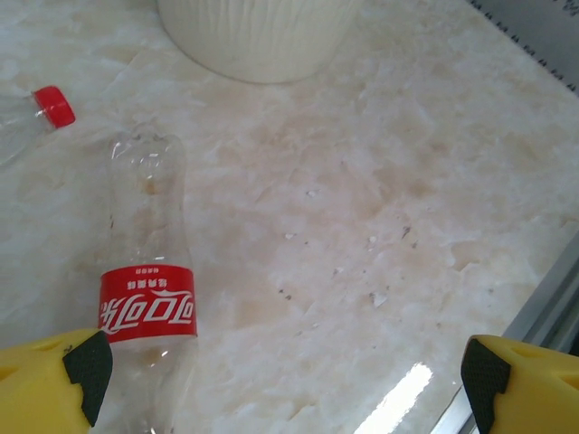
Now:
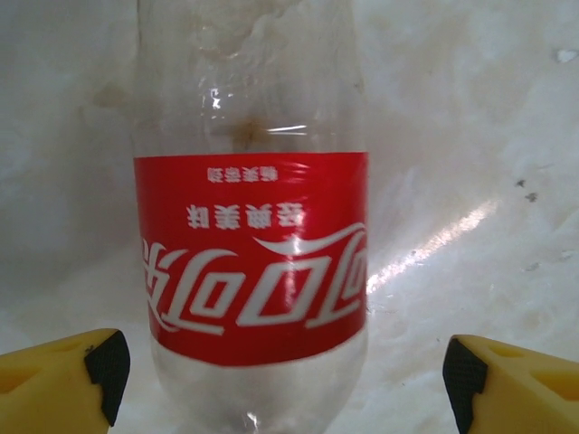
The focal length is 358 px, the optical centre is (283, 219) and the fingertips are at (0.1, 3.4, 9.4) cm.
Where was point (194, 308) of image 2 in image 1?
[127, 318]
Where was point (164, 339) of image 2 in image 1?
[111, 339]
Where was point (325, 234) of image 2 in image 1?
[175, 291]
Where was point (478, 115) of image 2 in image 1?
[252, 262]
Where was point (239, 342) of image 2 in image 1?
[144, 328]
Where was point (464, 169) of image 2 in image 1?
[251, 287]
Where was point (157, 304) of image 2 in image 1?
[109, 325]
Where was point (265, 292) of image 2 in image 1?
[154, 308]
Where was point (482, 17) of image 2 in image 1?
[248, 224]
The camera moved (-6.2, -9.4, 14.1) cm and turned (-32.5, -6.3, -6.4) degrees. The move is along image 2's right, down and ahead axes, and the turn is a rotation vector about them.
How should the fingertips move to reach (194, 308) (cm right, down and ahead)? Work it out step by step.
Same point in image 1: (127, 318)
Lens distortion: small
With the camera's turn undone = (127, 318) rotated by (32.5, 6.3, 6.4) degrees = (172, 94)
Shift in y = 94 - 308 = -214 px
Pixels from centre = 94 - 219 = -125 px
Depth = (focal length × move down - pixels from centre × move ahead) / shift = (358 × (-9.4) - (-125) × 14.1) / (-214) = (-3365.2 - (-1762.5)) / (-214) = -1602.7 / (-214) = 7.5 cm
Right of the camera = (x - centre x) × depth / focal length = (194 - 283) × 7.5 / 358 = -1.9 cm
Down from the camera = (y - centre y) × depth / focal length = (308 - 219) × 7.5 / 358 = 1.9 cm
From the fingertips = (right, down, depth) - fingertips = (-1.9, 1.9, 7.5) - (0.1, 3.4, 9.4) = (-2.0, -1.5, -1.9) cm
Is that point where the fingertips would close? no
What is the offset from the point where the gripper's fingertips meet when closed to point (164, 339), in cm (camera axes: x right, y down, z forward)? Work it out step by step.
Same point in image 1: (111, 339)
Lens distortion: small
With the camera's turn undone = (111, 339) rotated by (32.5, 6.3, 6.4) degrees = (159, 113)
Shift in y = 113 - 339 = -226 px
Pixels from centre = 113 - 219 = -106 px
Depth = (focal length × move down - pixels from centre × move ahead) / shift = (358 × (-9.4) - (-106) × 14.1) / (-226) = (-3365.2 - (-1494.6)) / (-226) = -1870.6 / (-226) = 8.3 cm
Right of the camera = (x - centre x) × depth / focal length = (164 - 283) × 8.3 / 358 = -2.8 cm
Down from the camera = (y - centre y) × depth / focal length = (339 - 219) × 8.3 / 358 = 2.8 cm
From the fingertips = (right, down, depth) - fingertips = (-2.8, 2.8, 8.3) - (0.1, 3.4, 9.4) = (-2.9, -0.6, -1.1) cm
Is that point where the fingertips would close? maybe
